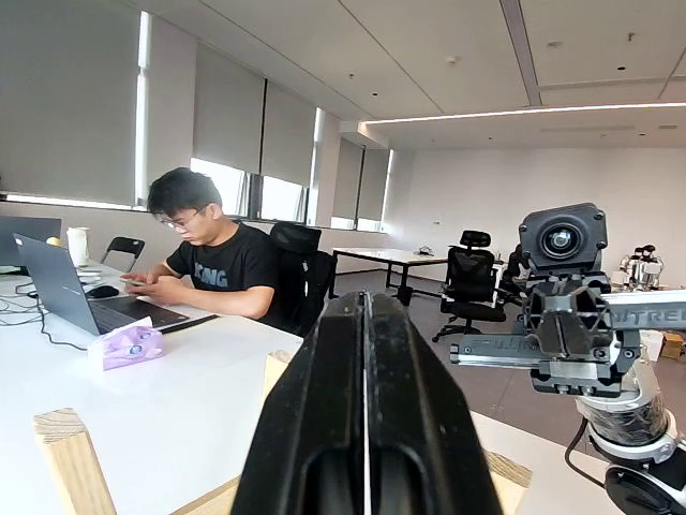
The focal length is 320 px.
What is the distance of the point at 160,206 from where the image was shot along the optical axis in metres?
1.075

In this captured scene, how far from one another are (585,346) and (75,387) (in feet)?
2.589

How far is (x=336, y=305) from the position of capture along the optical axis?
83 millimetres

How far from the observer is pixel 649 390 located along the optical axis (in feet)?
0.868

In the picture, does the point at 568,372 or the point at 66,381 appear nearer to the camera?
the point at 568,372

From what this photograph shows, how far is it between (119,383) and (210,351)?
0.207 meters

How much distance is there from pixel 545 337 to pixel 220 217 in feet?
4.024

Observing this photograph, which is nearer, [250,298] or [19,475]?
[19,475]

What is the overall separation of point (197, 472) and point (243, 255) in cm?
86.9

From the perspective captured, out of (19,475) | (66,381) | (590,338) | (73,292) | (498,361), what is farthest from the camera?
(73,292)

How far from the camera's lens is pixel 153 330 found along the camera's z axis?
754 mm

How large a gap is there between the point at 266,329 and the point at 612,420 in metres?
0.885

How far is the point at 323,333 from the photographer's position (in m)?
0.070

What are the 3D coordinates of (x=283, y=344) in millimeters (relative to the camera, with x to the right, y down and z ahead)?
(-199, 185, 908)

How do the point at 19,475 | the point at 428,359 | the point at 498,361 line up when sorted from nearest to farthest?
the point at 428,359, the point at 498,361, the point at 19,475

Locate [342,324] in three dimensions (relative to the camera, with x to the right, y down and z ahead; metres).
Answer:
(-0.003, 0.010, 0.073)

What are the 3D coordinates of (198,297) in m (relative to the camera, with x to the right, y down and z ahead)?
(-0.520, 0.063, 1.084)

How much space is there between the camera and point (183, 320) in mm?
981

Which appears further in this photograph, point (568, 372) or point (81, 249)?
point (81, 249)

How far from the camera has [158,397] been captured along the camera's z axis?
1.990 ft

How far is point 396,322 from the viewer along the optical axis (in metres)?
0.073

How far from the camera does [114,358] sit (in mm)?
683

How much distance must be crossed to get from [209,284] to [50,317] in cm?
45.7
